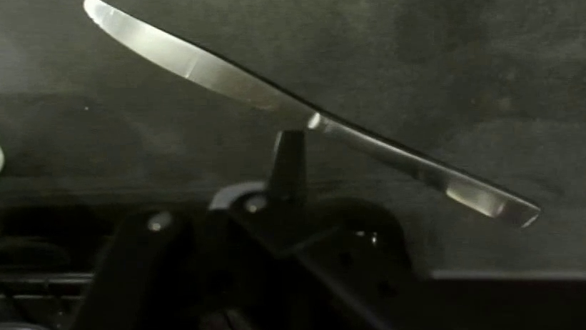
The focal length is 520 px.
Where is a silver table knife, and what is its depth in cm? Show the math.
Position in the image: (240, 83)
Opposite edges: (86, 12), (532, 222)
Size in the image = √((532 - 86)² + (222 - 12)²) = 493 px
Actual size ≈ 22.2 cm
Depth = focal length × actual size / size in the image = 520 × 22.2 / 493 = 23.4 cm
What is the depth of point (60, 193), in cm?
28.1
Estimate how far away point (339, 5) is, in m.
0.20
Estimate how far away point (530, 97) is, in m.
0.21
